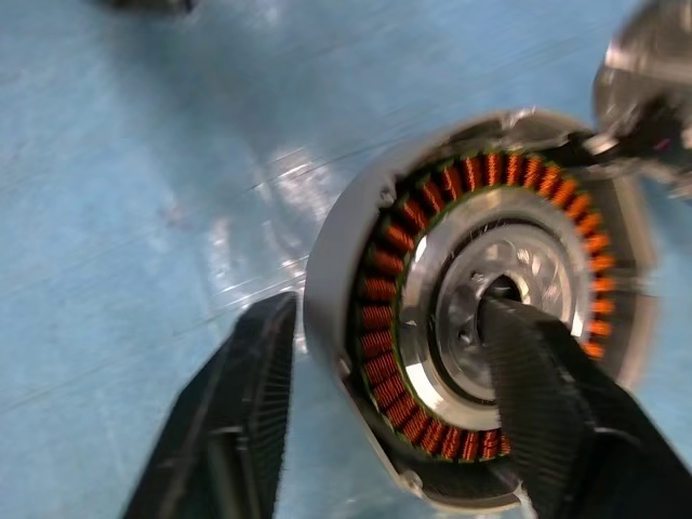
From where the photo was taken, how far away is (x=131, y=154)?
15.2cm

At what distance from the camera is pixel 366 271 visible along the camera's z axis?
0.091m

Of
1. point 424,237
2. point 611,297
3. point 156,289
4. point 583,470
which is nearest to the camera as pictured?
point 583,470

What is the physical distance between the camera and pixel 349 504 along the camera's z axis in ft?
0.417

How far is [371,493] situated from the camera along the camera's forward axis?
0.126 m

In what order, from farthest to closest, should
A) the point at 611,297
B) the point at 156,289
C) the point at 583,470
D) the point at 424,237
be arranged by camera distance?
the point at 156,289
the point at 611,297
the point at 424,237
the point at 583,470

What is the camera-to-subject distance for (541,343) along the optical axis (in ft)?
0.246

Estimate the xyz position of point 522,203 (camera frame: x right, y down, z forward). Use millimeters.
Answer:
(43, -13, 100)

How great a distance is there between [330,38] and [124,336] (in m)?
0.126

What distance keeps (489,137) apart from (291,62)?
3.42 inches

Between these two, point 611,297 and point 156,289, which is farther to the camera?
point 156,289

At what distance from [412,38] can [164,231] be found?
110 mm

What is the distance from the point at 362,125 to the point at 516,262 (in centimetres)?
7.3

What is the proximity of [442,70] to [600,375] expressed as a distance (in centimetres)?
11.5

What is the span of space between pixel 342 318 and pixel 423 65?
0.339ft

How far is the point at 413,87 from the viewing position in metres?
0.147

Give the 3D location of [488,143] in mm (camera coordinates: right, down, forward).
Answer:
(34, -27, 98)

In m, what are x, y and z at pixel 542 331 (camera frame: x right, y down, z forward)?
(0.037, 0.013, 0.077)

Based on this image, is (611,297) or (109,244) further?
(109,244)

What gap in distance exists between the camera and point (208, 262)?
144 mm

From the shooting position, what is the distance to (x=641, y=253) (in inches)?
4.32

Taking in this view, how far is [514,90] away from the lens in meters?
0.144

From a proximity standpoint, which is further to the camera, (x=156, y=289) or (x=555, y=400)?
(x=156, y=289)
